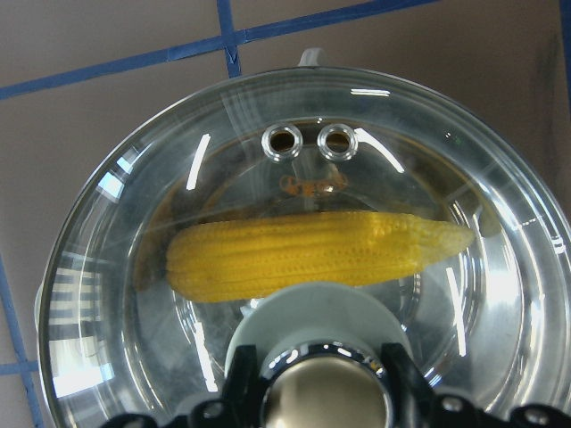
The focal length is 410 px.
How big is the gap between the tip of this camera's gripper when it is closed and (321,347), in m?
0.030

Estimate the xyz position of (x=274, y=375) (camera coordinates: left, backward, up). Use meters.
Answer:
(0.005, -0.132, -0.053)

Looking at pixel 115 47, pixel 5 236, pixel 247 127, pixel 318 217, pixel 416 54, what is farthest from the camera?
pixel 5 236

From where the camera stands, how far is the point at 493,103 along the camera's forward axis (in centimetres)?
29.9

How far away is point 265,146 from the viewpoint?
210 millimetres

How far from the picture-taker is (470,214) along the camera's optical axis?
21.3cm

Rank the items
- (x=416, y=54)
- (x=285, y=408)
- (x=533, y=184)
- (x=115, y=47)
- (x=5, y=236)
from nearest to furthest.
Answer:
(x=285, y=408) → (x=533, y=184) → (x=416, y=54) → (x=115, y=47) → (x=5, y=236)

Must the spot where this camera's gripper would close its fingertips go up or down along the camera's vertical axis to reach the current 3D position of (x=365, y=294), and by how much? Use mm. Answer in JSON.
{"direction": "up", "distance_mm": 28}

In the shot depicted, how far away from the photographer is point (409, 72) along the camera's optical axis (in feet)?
0.995

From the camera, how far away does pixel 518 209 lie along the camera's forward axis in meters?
0.185

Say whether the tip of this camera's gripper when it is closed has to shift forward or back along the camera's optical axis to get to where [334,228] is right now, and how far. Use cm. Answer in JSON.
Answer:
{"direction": "forward", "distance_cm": 7.2}

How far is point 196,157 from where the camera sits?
20.7 cm

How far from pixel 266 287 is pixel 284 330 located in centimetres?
8.1

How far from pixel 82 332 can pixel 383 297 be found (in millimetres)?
168

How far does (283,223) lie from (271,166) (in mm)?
33

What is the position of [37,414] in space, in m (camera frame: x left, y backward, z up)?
(0.234, -0.378, -0.188)

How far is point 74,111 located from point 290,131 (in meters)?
0.226

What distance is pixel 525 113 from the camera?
29.8 cm

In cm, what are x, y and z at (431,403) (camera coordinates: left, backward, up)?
(-3.8, -11.2, -5.3)

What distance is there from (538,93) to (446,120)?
6.42 inches

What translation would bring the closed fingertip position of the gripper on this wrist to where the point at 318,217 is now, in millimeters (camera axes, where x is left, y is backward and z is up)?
(-5, -72, 57)

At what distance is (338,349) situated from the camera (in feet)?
0.439

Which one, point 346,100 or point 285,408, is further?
point 346,100

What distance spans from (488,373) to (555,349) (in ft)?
0.136

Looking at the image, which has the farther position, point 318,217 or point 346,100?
point 318,217

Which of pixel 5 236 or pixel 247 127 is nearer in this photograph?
pixel 247 127

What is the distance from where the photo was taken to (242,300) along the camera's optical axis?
0.242 m
